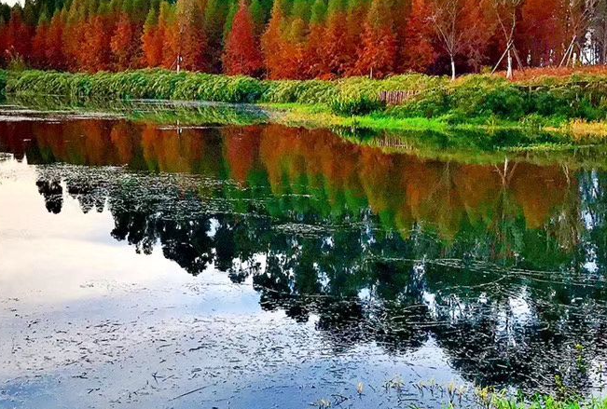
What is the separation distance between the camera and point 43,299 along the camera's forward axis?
7569mm

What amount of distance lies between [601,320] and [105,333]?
390 cm

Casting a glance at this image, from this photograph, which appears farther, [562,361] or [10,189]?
[10,189]

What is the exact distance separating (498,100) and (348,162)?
32.1 feet

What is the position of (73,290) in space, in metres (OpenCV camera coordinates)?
(-2.07, 0.77, 7.92)

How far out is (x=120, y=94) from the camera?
144 feet

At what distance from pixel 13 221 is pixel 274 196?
4042mm

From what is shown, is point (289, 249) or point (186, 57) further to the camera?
point (186, 57)

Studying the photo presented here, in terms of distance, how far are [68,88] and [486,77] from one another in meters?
26.4

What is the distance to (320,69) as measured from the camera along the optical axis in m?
40.1

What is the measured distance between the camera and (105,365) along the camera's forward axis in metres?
6.01

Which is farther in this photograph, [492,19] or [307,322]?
[492,19]

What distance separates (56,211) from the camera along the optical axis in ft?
38.4

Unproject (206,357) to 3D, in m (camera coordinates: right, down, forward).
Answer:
(-0.68, 1.06, 6.27)

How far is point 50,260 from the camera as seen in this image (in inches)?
353

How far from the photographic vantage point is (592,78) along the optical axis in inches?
1010

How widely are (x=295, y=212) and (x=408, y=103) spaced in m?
16.6

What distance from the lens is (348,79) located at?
34168 millimetres

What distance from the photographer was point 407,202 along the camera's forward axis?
13.0 meters

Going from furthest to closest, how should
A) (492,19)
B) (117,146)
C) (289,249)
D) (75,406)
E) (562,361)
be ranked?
(492,19), (117,146), (289,249), (562,361), (75,406)

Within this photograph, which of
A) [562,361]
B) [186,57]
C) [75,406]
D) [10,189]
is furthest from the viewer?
[186,57]

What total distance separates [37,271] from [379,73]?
30.3 metres

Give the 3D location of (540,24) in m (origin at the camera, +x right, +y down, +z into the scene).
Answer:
(9.68, -7.46, 37.72)
